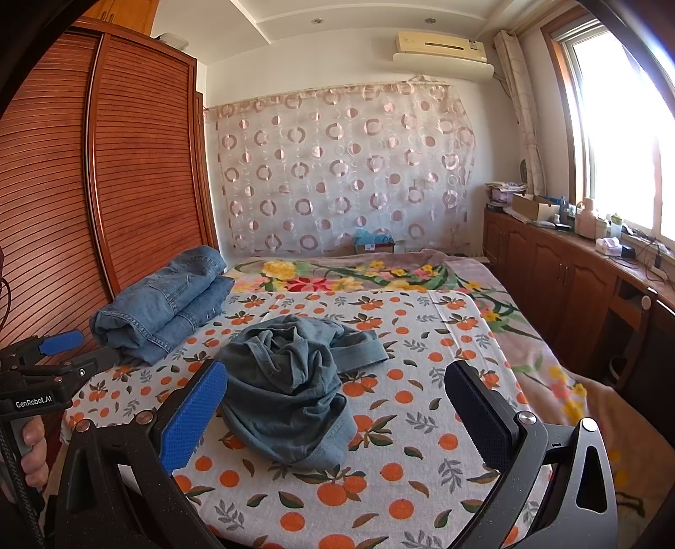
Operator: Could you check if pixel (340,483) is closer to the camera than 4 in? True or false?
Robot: False
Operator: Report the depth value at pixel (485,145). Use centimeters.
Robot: 157.5 cm
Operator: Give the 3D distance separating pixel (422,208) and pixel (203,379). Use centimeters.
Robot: 199.2 cm
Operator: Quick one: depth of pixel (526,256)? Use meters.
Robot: 1.278 m
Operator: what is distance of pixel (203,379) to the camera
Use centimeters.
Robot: 8.9 cm
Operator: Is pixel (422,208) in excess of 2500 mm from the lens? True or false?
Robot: False
